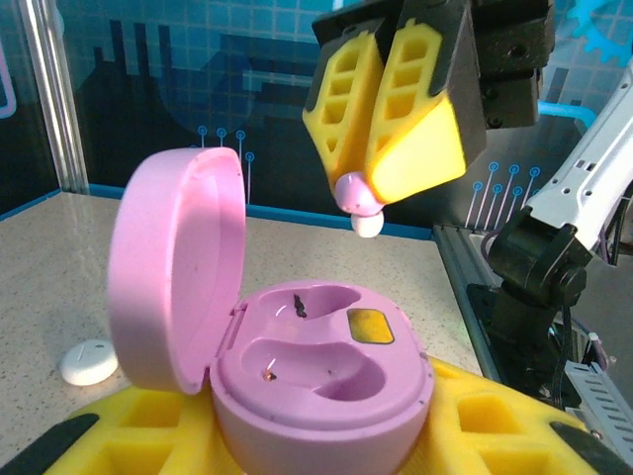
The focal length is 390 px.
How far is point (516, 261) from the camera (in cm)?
38.9
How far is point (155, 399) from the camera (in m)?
0.066
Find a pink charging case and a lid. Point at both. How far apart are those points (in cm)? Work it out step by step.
Pink charging case: at (339, 405), depth ≈ 5.5 cm
Lid: at (163, 279), depth ≈ 4.8 cm
Difference across the image ≈ 2.9 cm
Depth difference = 5.5 - 4.8 = 0.7 cm
Distance = sqrt(difference across the image^2 + depth difference^2) = sqrt(2.9^2 + 0.7^2) = 3.0 cm
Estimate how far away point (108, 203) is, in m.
0.697
